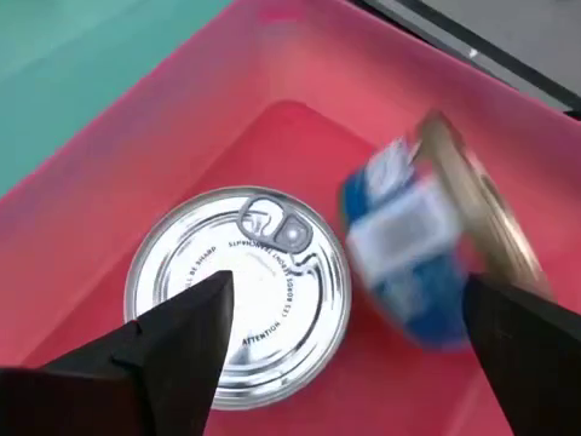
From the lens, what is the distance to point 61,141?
22.3 cm

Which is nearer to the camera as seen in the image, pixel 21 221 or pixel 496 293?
pixel 496 293

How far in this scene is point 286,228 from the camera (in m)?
0.16

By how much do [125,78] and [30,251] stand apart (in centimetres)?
13.2

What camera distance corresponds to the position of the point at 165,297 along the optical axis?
0.493ft

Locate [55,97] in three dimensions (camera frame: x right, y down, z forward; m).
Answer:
(-0.139, -0.071, 0.236)

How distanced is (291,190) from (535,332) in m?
0.15

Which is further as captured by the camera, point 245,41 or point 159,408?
point 245,41

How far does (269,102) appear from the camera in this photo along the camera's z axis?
0.23 m

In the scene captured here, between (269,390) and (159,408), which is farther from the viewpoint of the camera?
(269,390)

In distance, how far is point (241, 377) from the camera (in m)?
0.14

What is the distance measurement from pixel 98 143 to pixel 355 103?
0.12 meters

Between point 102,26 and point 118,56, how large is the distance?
3.0 cm

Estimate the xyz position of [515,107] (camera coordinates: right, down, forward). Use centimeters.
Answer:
(8.9, -4.4, 15.1)

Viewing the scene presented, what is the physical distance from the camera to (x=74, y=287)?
0.577 feet

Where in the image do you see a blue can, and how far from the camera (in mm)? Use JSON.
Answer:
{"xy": [427, 236], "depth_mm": 116}

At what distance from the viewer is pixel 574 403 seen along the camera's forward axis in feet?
0.21

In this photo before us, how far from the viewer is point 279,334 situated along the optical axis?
0.462ft
